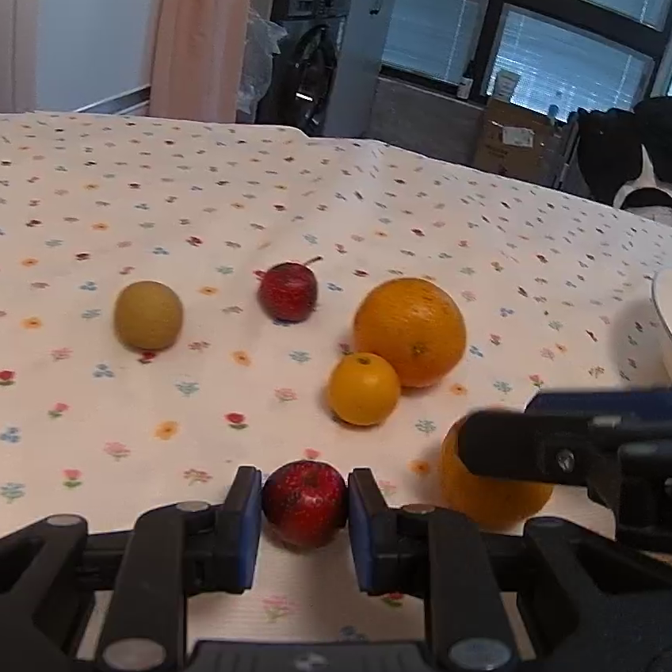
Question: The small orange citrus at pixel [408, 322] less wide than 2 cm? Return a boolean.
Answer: false

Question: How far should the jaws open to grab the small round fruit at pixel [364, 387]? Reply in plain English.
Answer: 2.5 cm, roughly.

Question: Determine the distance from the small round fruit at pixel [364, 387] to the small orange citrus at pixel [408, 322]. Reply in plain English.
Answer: Around 3.0 cm.

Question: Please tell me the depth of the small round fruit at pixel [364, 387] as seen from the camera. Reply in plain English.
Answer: Somewhere near 20.2 cm.

